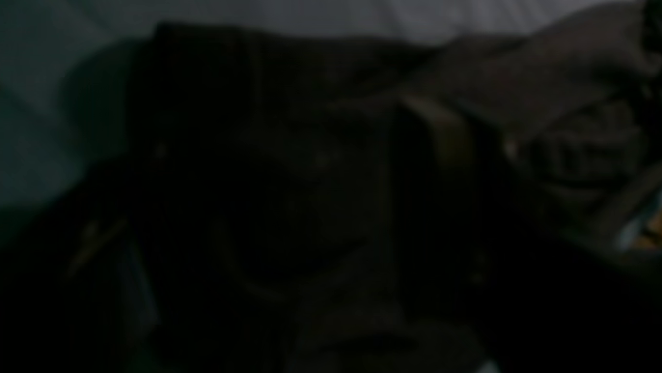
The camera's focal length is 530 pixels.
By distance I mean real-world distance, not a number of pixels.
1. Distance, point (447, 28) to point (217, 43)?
5.3 inches.
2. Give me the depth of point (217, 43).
5.9 inches.
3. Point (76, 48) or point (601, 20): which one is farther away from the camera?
Point (601, 20).
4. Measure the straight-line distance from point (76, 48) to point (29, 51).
0.4 inches.
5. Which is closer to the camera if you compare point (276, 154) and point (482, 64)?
Point (276, 154).
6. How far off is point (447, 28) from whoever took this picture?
9.7 inches.
